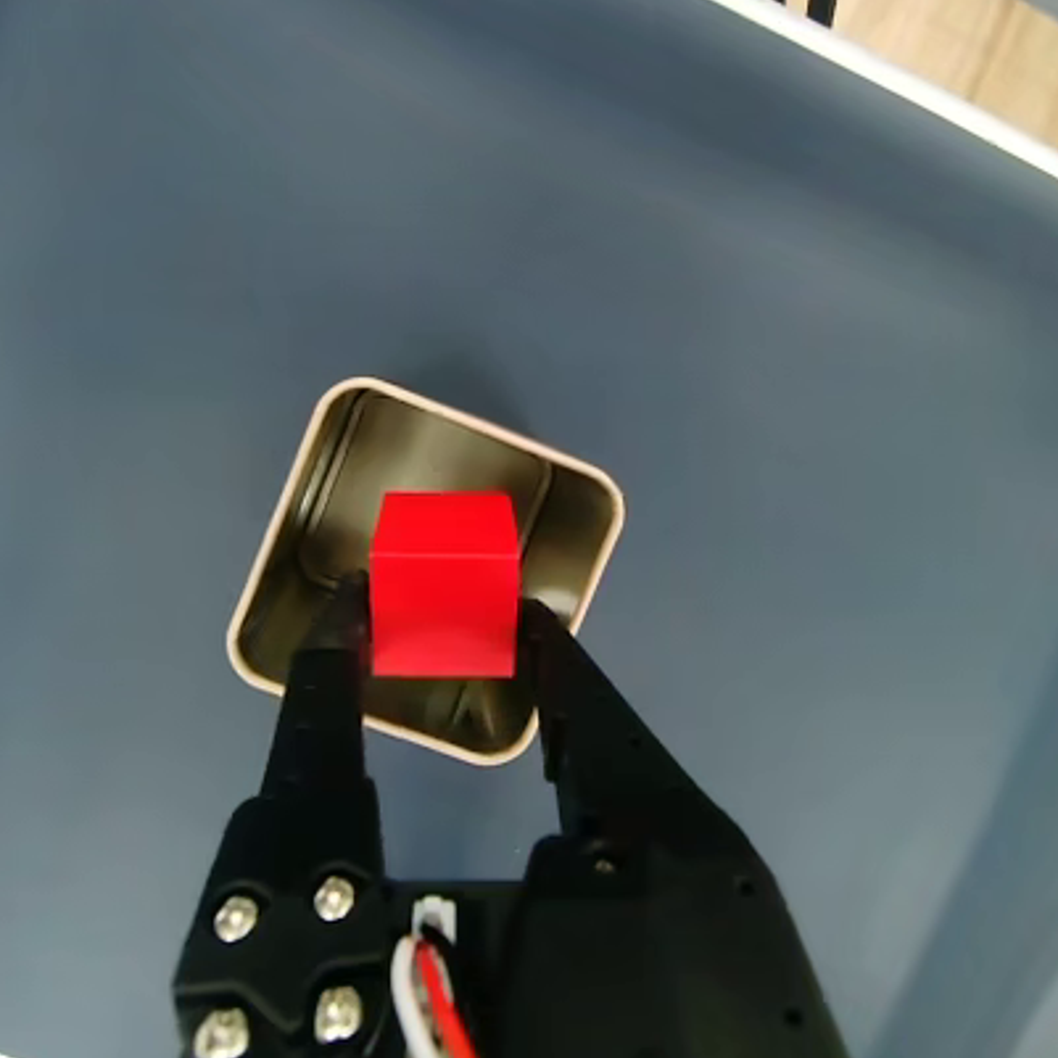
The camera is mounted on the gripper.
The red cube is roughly 32 millimetres across.
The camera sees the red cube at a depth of 139 millimetres.
